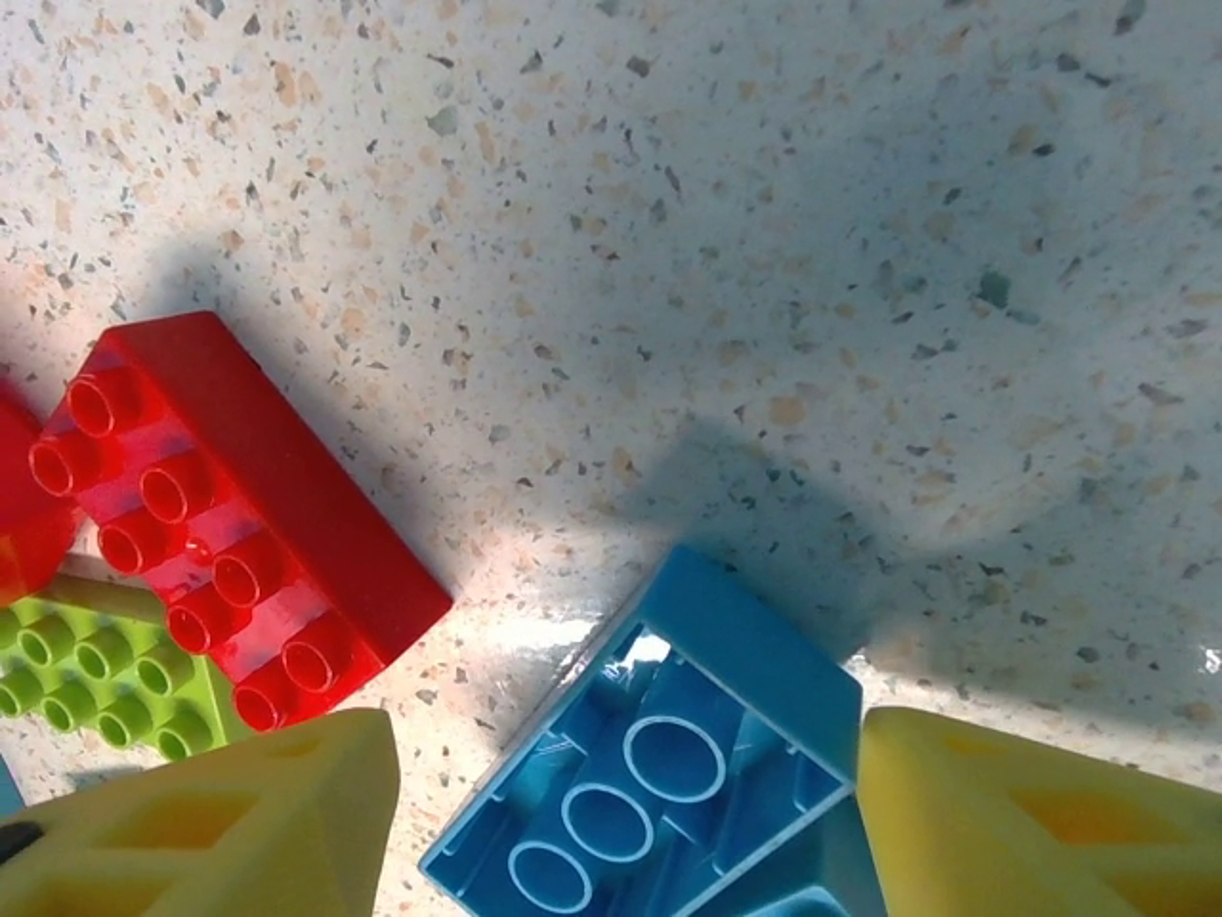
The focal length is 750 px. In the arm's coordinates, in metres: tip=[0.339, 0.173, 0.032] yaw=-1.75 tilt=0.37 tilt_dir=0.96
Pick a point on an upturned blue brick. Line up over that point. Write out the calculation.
Upturned blue brick: at (659, 746)
Going straight down, the gripper lands at: (632, 728)
Error right in the image ≈ 0.003 m
Error up in the image ≈ -0.005 m
Image right, in the arm's axes = (cos(yaw), sin(yaw)) = (cos(-1.75), sin(-1.75)) = (-0.178, -0.984)
Image up, in the arm's axes = (-sin(yaw), cos(yaw)) = (0.984, -0.178)
Move = error right * image right + error up * image up = 0.003 * (-0.178, -0.984) + (-0.005) * (0.984, -0.178) = (-0.005, -0.002) m
Goal = tip + move = (0.339, 0.173) + (-0.005, -0.002) = (0.334, 0.171) m
Distance to move = sqrt((-0.005)^2 + (-0.002)^2) = 0.005 m
Lined up before the move (within 0.02 m)? 0.005 < 0.02, so yes
